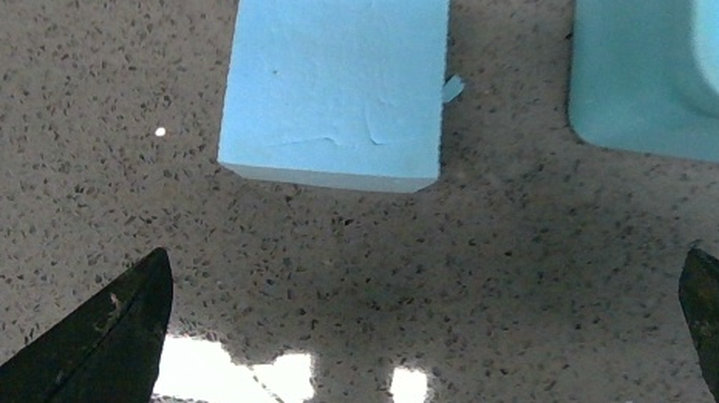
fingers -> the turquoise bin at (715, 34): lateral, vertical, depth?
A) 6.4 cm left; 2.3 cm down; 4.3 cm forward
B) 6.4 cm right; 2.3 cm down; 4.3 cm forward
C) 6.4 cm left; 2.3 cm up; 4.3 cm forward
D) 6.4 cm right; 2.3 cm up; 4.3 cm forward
D
